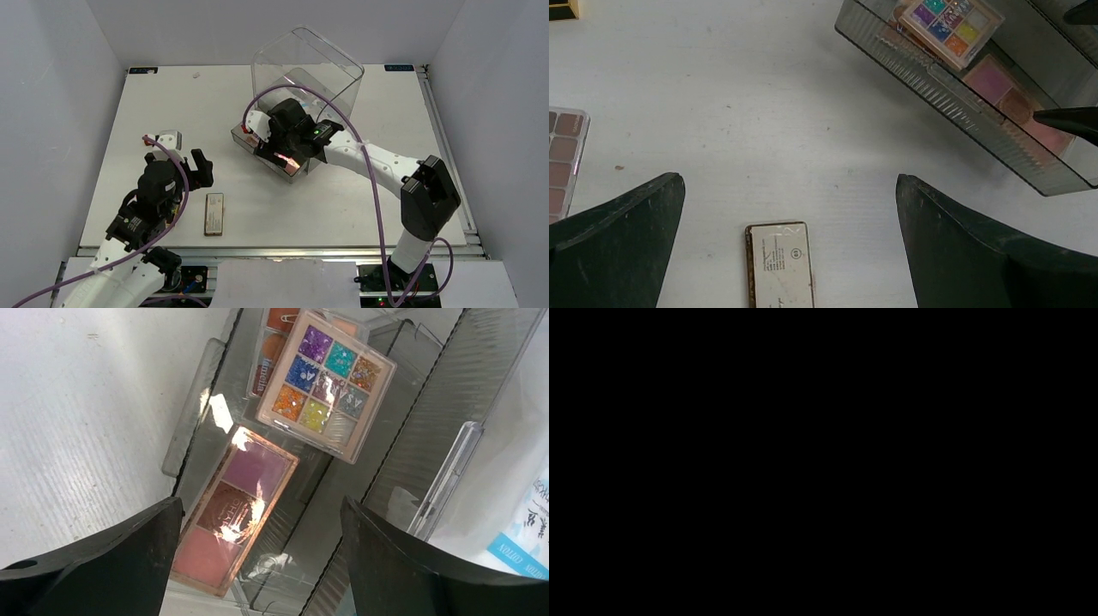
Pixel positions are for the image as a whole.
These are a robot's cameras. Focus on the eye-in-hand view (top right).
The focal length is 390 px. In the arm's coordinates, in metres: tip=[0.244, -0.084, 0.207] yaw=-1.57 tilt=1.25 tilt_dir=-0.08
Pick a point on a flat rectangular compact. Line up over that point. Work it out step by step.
Flat rectangular compact: at (781, 298)
Going straight down, the gripper lands at: (744, 236)
Error right in the picture ≈ 0.033 m
Error up in the picture ≈ -0.048 m
Picture right, in the arm's axes = (cos(yaw), sin(yaw)) = (cos(-1.57), sin(-1.57)) = (0.001, -1.000)
Picture up, in the arm's axes = (-sin(yaw), cos(yaw)) = (1.000, 0.001)
Move = error right × picture right + error up × picture up = 0.033 × (0.001, -1.000) + (-0.048) × (1.000, 0.001) = (-0.048, -0.033) m
Target = tip + move = (0.244, -0.084) + (-0.048, -0.033) = (0.196, -0.117) m
Length of the move = √((-0.048)² + (-0.033)²) = 0.058 m
Lined up before the move (within 0.02 m)? 0.058 ≥ 0.02, so no
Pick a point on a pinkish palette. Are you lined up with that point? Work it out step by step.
Pinkish palette: at (1014, 104)
Going straight down, the gripper lands at: (744, 236)
Error right in the picture ≈ 0.221 m
Error up in the picture ≈ 0.111 m
Picture right, in the arm's axes = (cos(yaw), sin(yaw)) = (cos(-1.57), sin(-1.57)) = (0.001, -1.000)
Picture up, in the arm's axes = (-sin(yaw), cos(yaw)) = (1.000, 0.001)
Move = error right × picture right + error up × picture up = 0.221 × (0.001, -1.000) + 0.111 × (1.000, 0.001) = (0.111, -0.221) m
Target = tip + move = (0.244, -0.084) + (0.111, -0.221) = (0.355, -0.305) m
Length of the move = √(0.111² + (-0.221)²) = 0.247 m
Lined up (within 0.02 m)? 0.247 ≥ 0.02, so no
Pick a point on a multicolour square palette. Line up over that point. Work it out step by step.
Multicolour square palette: at (949, 18)
Going straight down, the gripper lands at: (744, 236)
Error right in the picture ≈ 0.161 m
Error up in the picture ≈ 0.182 m
Picture right, in the arm's axes = (cos(yaw), sin(yaw)) = (cos(-1.57), sin(-1.57)) = (0.001, -1.000)
Picture up, in the arm's axes = (-sin(yaw), cos(yaw)) = (1.000, 0.001)
Move = error right × picture right + error up × picture up = 0.161 × (0.001, -1.000) + 0.182 × (1.000, 0.001) = (0.182, -0.161) m
Target = tip + move = (0.244, -0.084) + (0.182, -0.161) = (0.426, -0.245) m
Length of the move = √(0.182² + (-0.161)²) = 0.243 m
Lined up before the move (within 0.02 m)? 0.243 ≥ 0.02, so no
